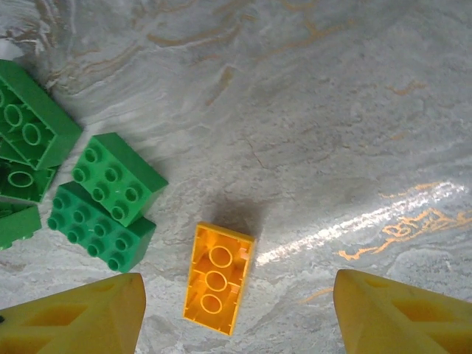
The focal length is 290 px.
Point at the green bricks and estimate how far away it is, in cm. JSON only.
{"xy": [111, 185], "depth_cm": 16.9}
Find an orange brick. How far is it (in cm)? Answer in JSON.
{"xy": [217, 278], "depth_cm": 16.3}
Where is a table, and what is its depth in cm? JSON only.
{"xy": [332, 110], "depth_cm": 14.0}
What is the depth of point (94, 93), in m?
0.176
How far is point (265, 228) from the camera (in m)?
0.165
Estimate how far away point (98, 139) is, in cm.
16.3
